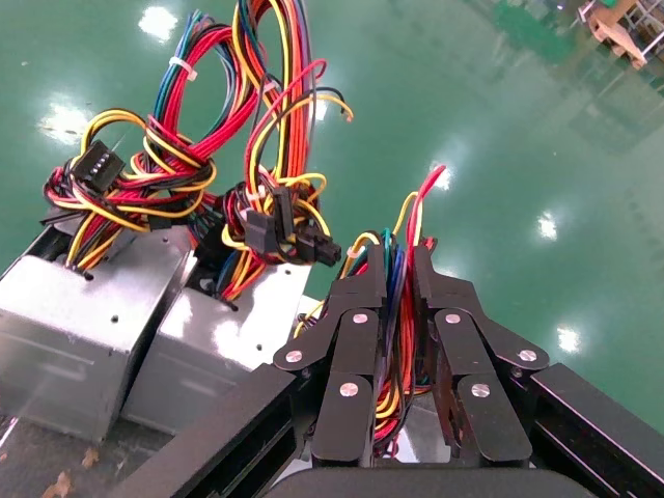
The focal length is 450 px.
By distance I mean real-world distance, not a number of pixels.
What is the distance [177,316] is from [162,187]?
74 millimetres

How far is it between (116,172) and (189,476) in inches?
8.33

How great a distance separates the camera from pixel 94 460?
0.323m

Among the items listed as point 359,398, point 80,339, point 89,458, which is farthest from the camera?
point 89,458

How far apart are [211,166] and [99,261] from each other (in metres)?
0.077

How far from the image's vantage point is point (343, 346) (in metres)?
0.102

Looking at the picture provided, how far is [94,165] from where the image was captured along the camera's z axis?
0.241 metres

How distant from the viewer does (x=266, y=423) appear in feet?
0.286

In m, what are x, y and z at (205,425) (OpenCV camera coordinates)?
(-0.022, 0.032, 0.082)

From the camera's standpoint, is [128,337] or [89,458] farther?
[89,458]

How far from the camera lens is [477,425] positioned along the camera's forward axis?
7.6cm

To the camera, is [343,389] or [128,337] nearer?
[343,389]

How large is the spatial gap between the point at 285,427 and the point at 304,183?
192 millimetres

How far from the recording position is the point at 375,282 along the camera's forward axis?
0.131 metres

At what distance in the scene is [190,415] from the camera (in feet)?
1.058

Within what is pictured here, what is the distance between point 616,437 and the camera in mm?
74

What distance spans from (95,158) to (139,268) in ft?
0.200

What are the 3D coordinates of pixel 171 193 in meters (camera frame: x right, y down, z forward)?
(-0.087, -0.030, 0.256)

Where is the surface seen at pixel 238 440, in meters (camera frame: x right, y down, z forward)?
(-0.016, 0.034, 0.081)

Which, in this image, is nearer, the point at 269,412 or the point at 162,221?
the point at 269,412

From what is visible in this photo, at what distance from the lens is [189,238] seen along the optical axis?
0.928 feet

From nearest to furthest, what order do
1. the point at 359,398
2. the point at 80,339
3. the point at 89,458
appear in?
the point at 359,398 → the point at 80,339 → the point at 89,458

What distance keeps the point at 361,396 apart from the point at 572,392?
0.042 m
